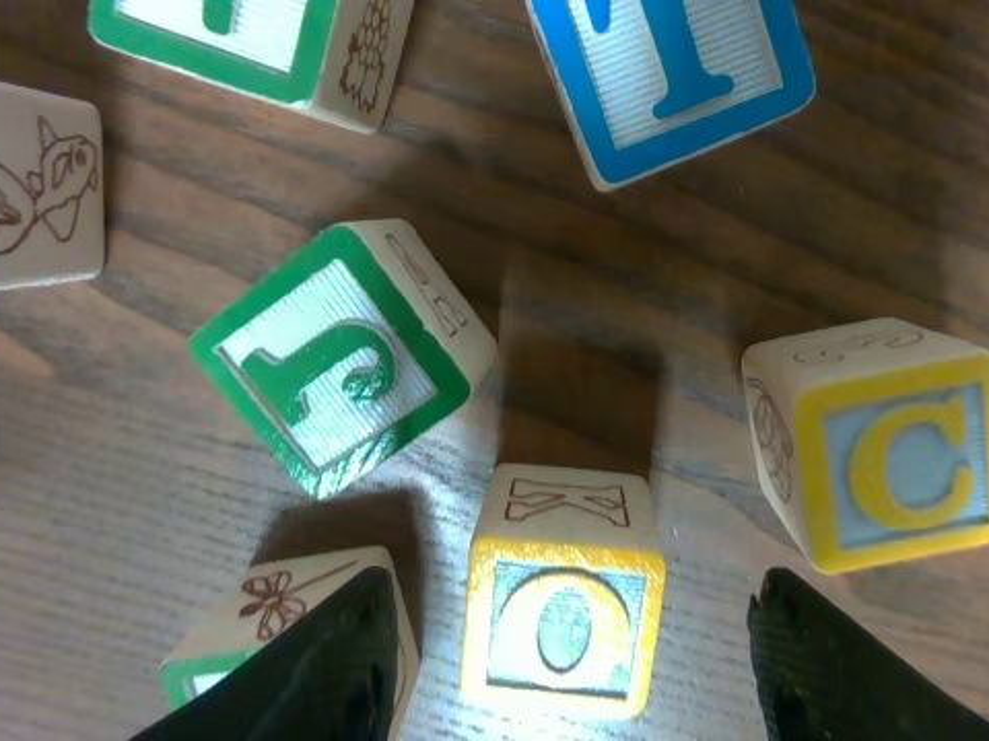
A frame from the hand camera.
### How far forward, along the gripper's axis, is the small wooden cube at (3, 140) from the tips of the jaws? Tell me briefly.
About 3 cm, forward only.

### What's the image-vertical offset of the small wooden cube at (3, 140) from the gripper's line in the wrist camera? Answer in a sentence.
You need 6 cm up.

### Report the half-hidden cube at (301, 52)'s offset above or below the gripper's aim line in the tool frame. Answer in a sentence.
It's 7 cm up in the gripper's frame.

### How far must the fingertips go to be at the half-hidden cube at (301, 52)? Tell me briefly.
Around 8 cm to the half-hidden cube at (301, 52).

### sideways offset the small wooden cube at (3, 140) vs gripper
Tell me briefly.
Close to 8 cm to the left.

